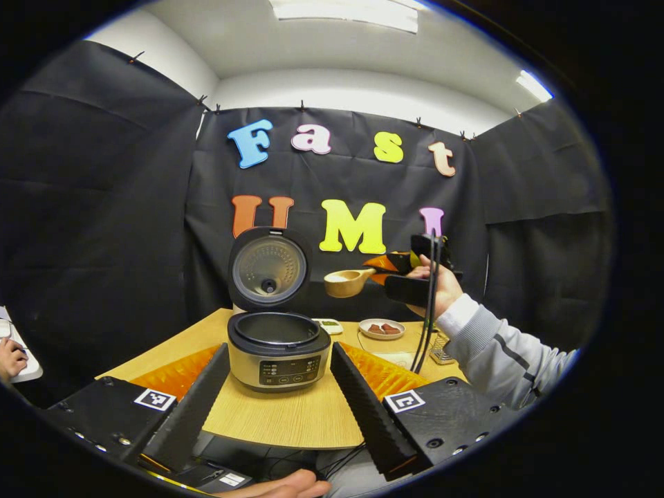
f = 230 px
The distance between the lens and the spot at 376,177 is 112.6 cm.
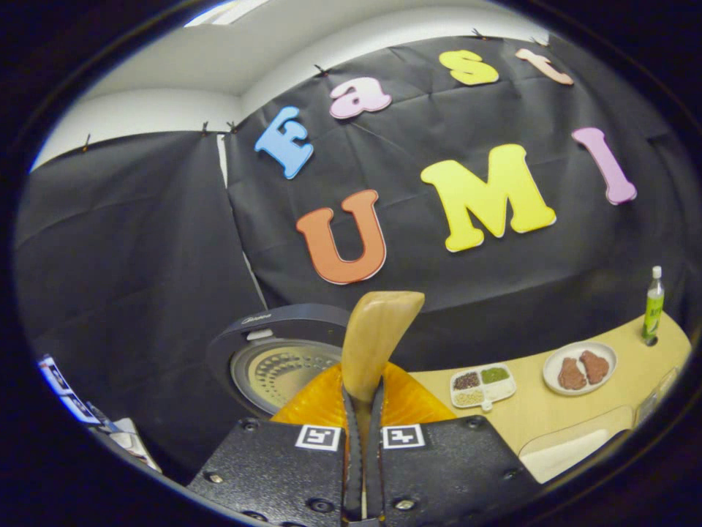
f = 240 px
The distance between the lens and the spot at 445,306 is 65.2 cm.
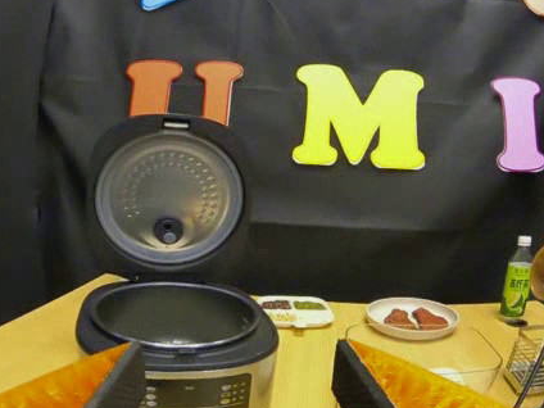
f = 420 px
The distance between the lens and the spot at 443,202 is 98.9 cm.
